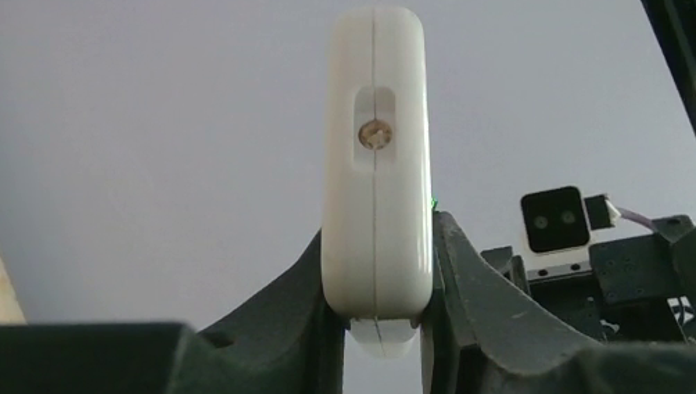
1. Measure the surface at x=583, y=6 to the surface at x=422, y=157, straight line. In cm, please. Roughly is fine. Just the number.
88
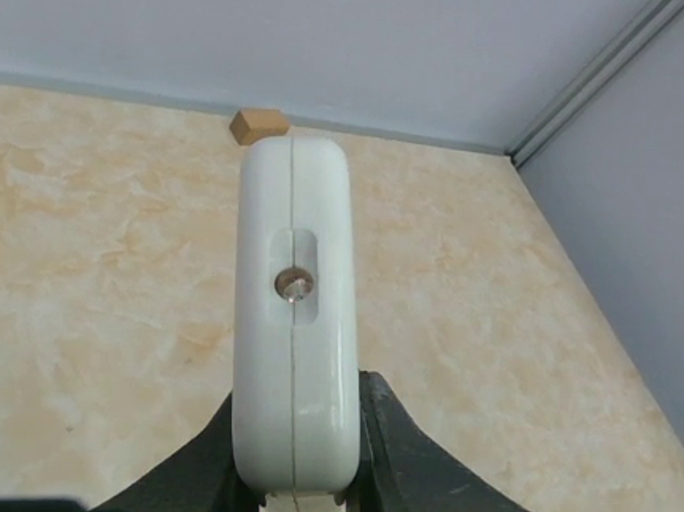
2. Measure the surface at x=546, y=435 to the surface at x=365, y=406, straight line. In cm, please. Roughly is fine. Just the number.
57
